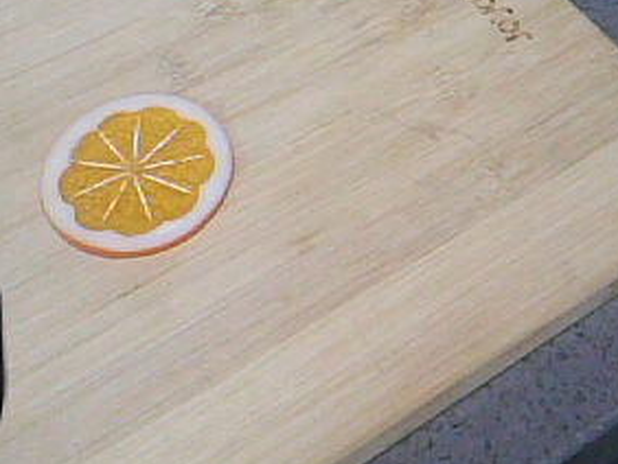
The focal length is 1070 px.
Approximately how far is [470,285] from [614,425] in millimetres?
54

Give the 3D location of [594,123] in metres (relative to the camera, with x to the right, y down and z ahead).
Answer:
(0.090, -0.033, 0.332)

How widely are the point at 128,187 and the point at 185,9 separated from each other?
76 mm

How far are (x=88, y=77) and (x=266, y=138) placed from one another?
65 mm

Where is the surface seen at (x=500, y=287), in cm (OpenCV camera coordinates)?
(5.5, 1.6, 30.8)

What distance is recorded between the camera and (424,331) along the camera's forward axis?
30.3 cm

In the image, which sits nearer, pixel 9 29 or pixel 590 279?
pixel 590 279

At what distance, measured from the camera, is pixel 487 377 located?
0.305m

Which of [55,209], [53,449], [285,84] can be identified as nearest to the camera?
[53,449]

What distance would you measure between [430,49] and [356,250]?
7.9 centimetres

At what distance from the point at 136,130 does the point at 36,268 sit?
52 millimetres

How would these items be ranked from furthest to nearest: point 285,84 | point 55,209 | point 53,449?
point 285,84 > point 55,209 > point 53,449

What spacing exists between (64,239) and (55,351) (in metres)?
0.035

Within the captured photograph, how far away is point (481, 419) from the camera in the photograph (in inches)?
11.87

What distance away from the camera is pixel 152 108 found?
0.345 meters

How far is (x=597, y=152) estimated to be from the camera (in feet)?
1.073

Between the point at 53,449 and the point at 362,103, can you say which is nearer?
the point at 53,449

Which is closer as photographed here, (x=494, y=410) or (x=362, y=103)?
(x=494, y=410)

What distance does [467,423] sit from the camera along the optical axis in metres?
0.301

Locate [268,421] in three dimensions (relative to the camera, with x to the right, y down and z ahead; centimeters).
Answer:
(-1.0, 4.9, 29.3)

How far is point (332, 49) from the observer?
0.356 m

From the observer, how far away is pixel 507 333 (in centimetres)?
30.1

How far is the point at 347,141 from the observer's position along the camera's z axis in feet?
1.105
